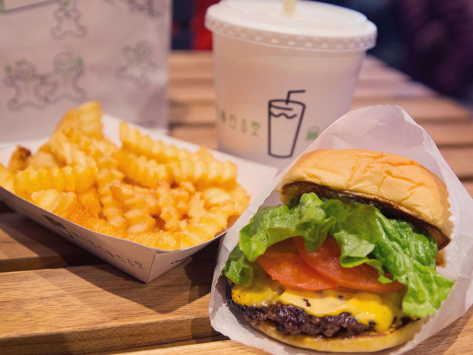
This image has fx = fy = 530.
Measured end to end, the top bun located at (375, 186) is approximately 9cm.
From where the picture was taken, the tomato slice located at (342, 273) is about 30cm away.
